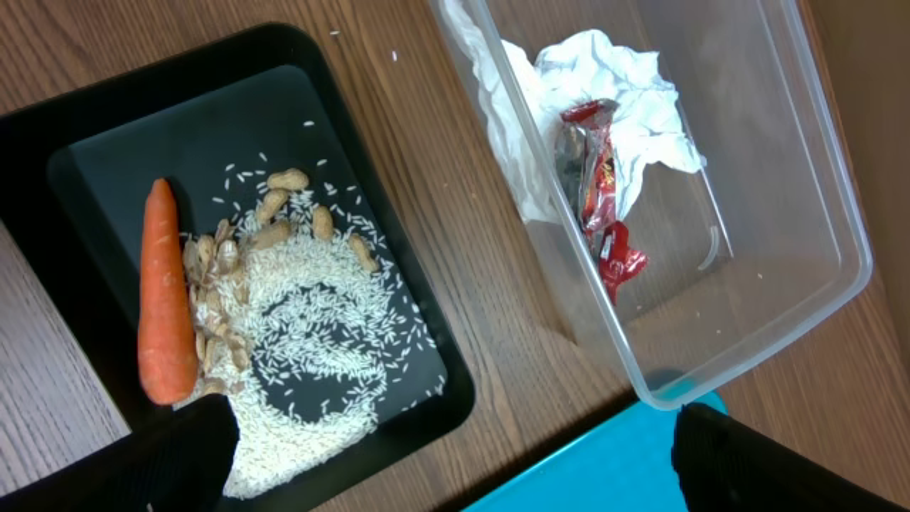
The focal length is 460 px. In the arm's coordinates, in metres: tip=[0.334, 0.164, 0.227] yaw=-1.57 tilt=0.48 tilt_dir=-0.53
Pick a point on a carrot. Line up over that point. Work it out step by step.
Carrot: at (168, 369)
Going straight down, the gripper lands at: (369, 291)
Gap right in the image ≈ -0.119 m
Gap up in the image ≈ -0.041 m
Image right, in the arm's axes = (cos(yaw), sin(yaw)) = (cos(-1.57), sin(-1.57)) = (0.001, -1.000)
Image up, in the arm's axes = (-sin(yaw), cos(yaw)) = (1.000, 0.001)
Move = gap right · image right + gap up · image up = -0.119 · (0.001, -1.000) + (-0.041) · (1.000, 0.001) = (-0.041, 0.119) m
Goal = tip + move = (0.334, 0.164) + (-0.041, 0.119) = (0.293, 0.283) m
Length of the move = √((-0.041)² + 0.119²) = 0.126 m
Already lined up (within 0.02 m)? 0.126 ≥ 0.02, so no
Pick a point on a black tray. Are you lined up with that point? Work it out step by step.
Black tray: at (77, 246)
Going straight down, the gripper lands at: (369, 291)
Gap right in the image ≈ -0.174 m
Gap up in the image ≈ 0.030 m
Image right, in the arm's axes = (cos(yaw), sin(yaw)) = (cos(-1.57), sin(-1.57)) = (0.001, -1.000)
Image up, in the arm's axes = (-sin(yaw), cos(yaw)) = (1.000, 0.001)
Move = gap right · image right + gap up · image up = -0.174 · (0.001, -1.000) + 0.030 · (1.000, 0.001) = (0.030, 0.174) m
Goal = tip + move = (0.334, 0.164) + (0.030, 0.174) = (0.364, 0.338) m
Length of the move = √(0.030² + 0.174²) = 0.177 m
Lined up (within 0.02 m)? 0.177 ≥ 0.02, so no
